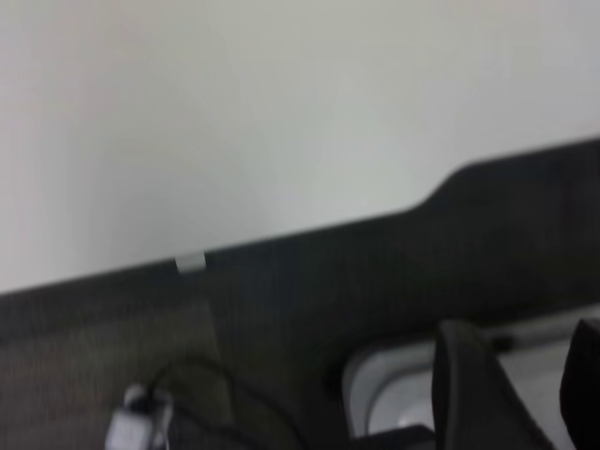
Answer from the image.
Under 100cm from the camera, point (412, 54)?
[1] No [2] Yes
2

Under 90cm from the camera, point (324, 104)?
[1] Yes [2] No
1

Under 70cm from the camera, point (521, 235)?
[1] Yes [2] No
2

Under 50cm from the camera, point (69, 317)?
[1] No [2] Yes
1

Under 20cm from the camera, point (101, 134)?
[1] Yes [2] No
2

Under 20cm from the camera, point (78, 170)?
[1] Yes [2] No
2

